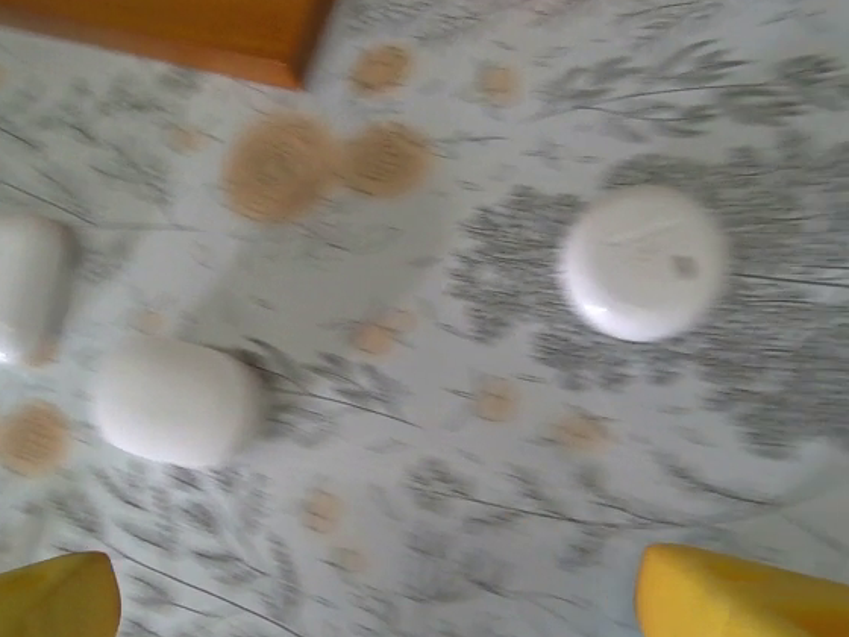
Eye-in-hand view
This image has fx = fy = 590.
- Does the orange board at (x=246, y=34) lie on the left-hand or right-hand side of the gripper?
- Relative to the gripper, the orange board at (x=246, y=34) is on the left.
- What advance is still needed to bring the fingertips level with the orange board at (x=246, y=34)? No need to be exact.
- In the pointing direction, the distance still to close between the jaws and the orange board at (x=246, y=34) is 0.19 meters.
